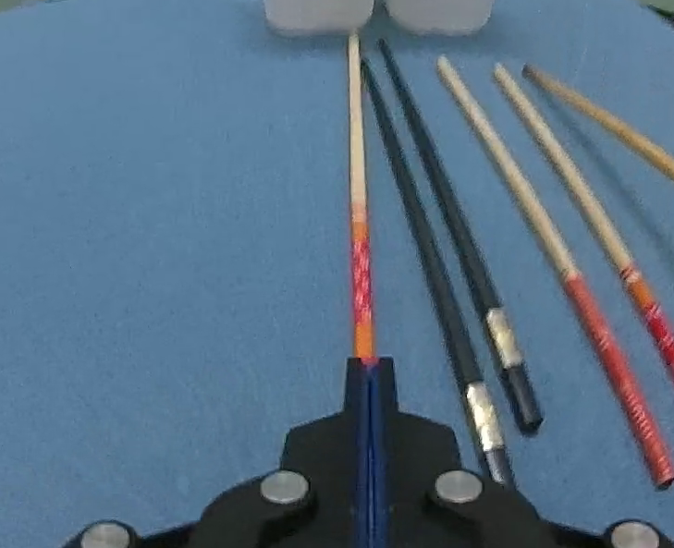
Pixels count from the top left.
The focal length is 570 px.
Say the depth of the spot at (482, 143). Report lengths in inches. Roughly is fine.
~10 in

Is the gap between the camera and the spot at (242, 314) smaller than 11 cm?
no

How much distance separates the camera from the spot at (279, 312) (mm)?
~186 mm

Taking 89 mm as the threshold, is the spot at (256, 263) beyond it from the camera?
yes

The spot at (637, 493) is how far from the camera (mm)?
~141 mm

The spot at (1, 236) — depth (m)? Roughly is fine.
~0.21 m

